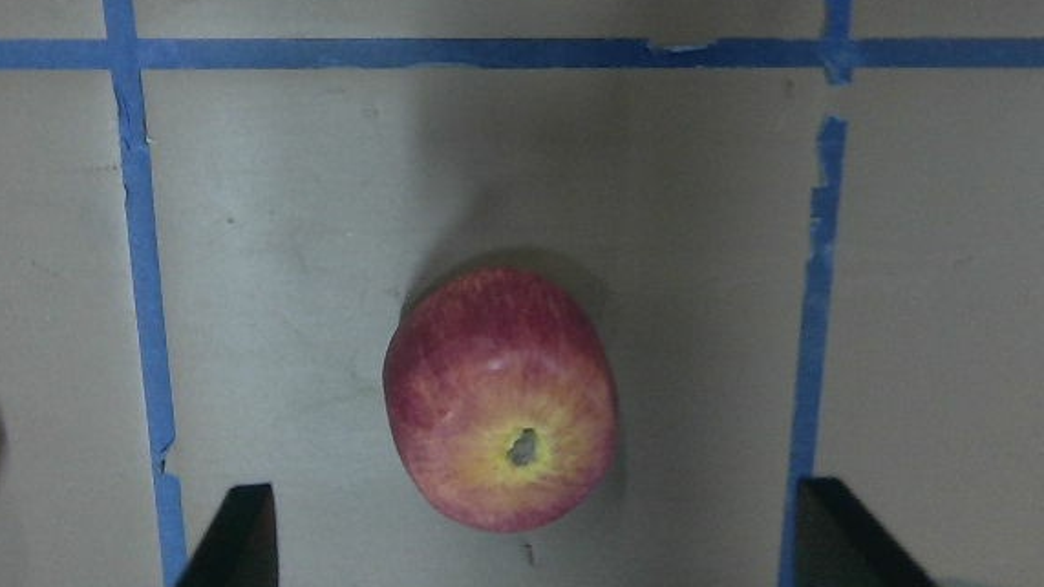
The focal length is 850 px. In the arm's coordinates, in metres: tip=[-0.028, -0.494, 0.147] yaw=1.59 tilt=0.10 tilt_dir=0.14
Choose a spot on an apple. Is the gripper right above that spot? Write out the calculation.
Apple: at (498, 379)
Where the gripper would land: (502, 315)
Error right in the picture ≈ -0.002 m
Error up in the picture ≈ -0.014 m
Picture right, in the arm's axes = (cos(yaw), sin(yaw)) = (cos(1.59), sin(1.59)) = (-0.019, 1.000)
Picture up, in the arm's axes = (-sin(yaw), cos(yaw)) = (-1.000, -0.019)
Move = error right · picture right + error up · picture up = -0.002 · (-0.019, 1.000) + (-0.014) · (-1.000, -0.019) = (0.014, -0.002) m
Target = tip + move = (-0.028, -0.494) + (0.014, -0.002) = (-0.014, -0.496) m
Distance to move = √(0.014² + (-0.002)²) = 0.014 m
Lined up (within 0.02 m)? 0.014 < 0.02, so yes
